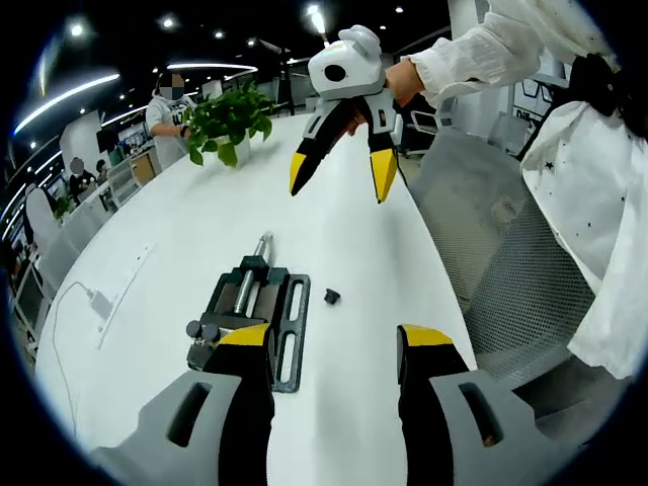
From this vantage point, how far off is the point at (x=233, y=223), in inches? 15.8 in
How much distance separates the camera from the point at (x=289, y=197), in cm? 45.8 cm
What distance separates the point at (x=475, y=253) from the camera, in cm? 26.0 cm
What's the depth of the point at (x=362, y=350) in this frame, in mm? 195 mm
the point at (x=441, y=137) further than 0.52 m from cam No
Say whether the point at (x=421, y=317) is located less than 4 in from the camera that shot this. No
